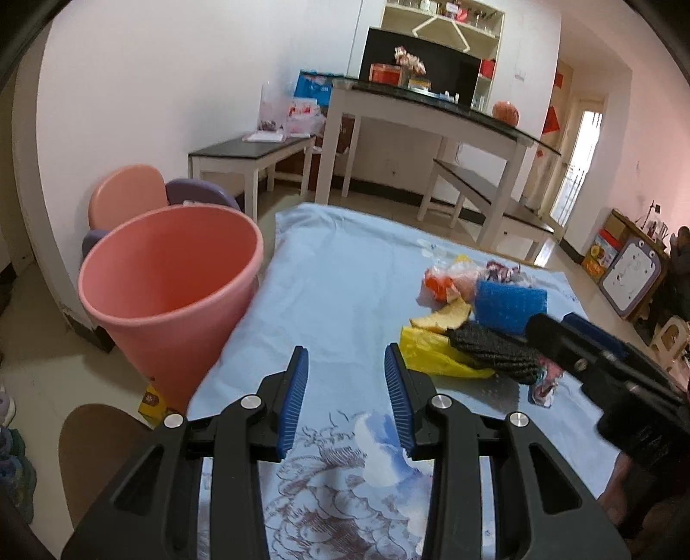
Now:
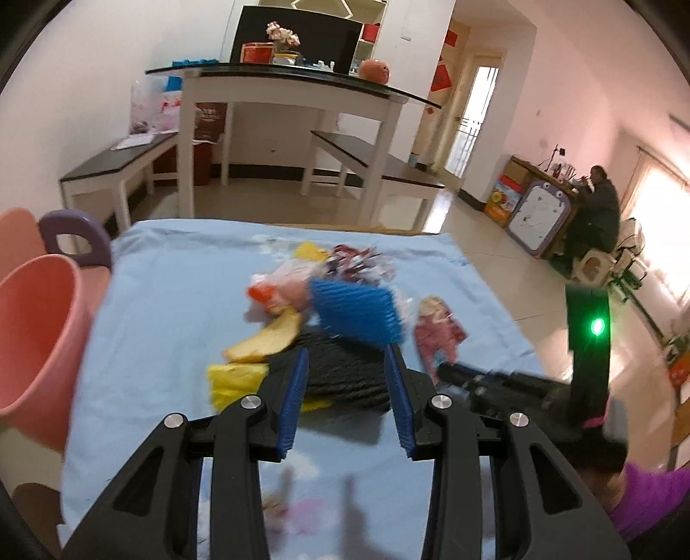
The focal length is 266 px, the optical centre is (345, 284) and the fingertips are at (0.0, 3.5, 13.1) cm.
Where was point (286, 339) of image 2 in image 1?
[456, 322]
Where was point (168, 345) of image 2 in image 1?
[348, 307]
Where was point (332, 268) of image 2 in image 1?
[492, 275]
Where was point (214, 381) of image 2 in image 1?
[405, 340]
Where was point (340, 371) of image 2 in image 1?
[504, 348]
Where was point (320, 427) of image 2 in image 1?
[477, 395]
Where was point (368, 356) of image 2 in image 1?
[519, 344]
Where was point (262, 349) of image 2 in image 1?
[441, 324]
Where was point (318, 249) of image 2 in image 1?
[472, 261]
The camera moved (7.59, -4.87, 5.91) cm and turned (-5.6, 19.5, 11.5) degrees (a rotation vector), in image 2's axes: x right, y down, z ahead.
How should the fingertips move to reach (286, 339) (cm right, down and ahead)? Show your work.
Same point in image 1: (456, 322)
Lens distortion: too large to triangulate
Depth by eye ~ 21.8 cm
Right of the camera ~ -5.1 cm
Down from the camera ~ 4.6 cm
From the fingertips = (right, down, depth) - fingertips = (-5.1, 4.6, 21.8) - (0.0, 3.5, 13.1) = (-5.1, 1.1, 8.7) cm
Would closing now pinch that exact spot? no
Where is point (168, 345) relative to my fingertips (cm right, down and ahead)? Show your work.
Same point in image 1: (348, 307)
Lens distortion: too large to triangulate
Depth by eye ~ 19.5 cm
Right of the camera ~ -15.9 cm
Down from the camera ~ 5.5 cm
From the fingertips = (right, down, depth) - fingertips = (-15.9, 5.5, 19.5) - (0.0, 3.5, 13.1) = (-15.9, 2.0, 6.4) cm
Would closing now pinch that exact spot? no
